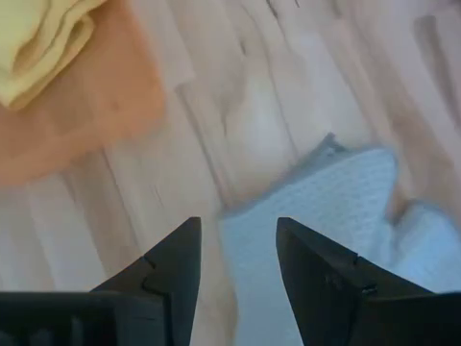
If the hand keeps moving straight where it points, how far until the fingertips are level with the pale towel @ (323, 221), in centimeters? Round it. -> It's 10 centimeters.
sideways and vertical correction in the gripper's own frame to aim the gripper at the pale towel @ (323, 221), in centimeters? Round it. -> You'd move 7 centimeters right and 6 centimeters down.
